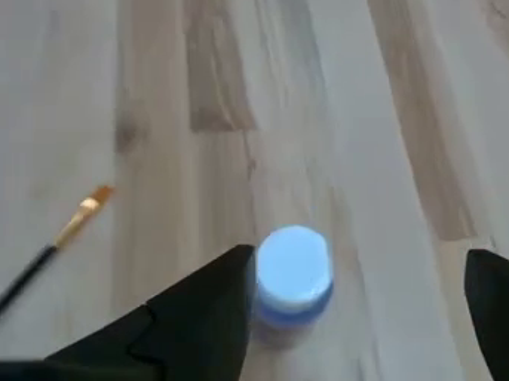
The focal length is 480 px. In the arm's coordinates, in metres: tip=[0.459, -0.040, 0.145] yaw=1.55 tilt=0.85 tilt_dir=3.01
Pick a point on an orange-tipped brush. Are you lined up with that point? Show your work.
Orange-tipped brush: pixel (80, 221)
Going straight down, the gripper lands at: (302, 362)
Error right in the image ~ -0.120 m
Error up in the image ~ 0.069 m
Image right, in the arm's axes = (cos(yaw), sin(yaw)) = (cos(1.55), sin(1.55)) = (0.021, 1.000)
Image up, in the arm's axes = (-sin(yaw), cos(yaw)) = (-1.000, 0.021)
Move = error right * image right + error up * image up = -0.120 * (0.021, 1.000) + 0.069 * (-1.000, 0.021) = (-0.072, -0.119) m
New position = tip + move = (0.459, -0.040) + (-0.072, -0.119) = (0.387, -0.159) m
Distance to move = sqrt((-0.072)**2 + (-0.119)**2) = 0.139 m
Lined up (within 0.02 m)? 0.139 >= 0.02, so no
